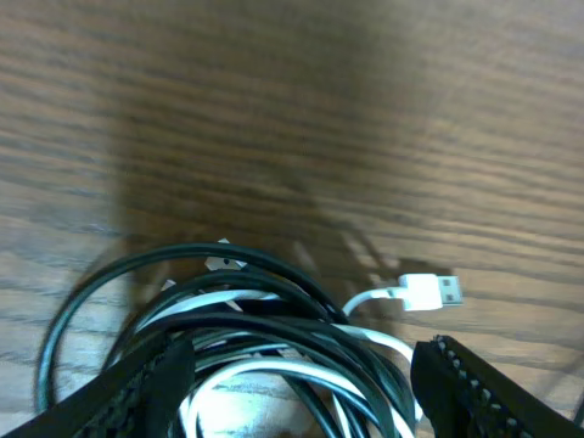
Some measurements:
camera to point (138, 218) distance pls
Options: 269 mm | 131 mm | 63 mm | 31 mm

131 mm

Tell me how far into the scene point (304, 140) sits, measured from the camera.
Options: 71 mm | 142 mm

142 mm

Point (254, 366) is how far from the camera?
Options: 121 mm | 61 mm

121 mm

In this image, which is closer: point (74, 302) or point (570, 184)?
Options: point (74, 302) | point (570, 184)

point (74, 302)

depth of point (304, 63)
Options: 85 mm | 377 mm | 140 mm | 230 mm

140 mm

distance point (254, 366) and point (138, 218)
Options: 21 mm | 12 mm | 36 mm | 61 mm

61 mm

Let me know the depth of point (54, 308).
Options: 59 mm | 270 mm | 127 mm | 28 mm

127 mm

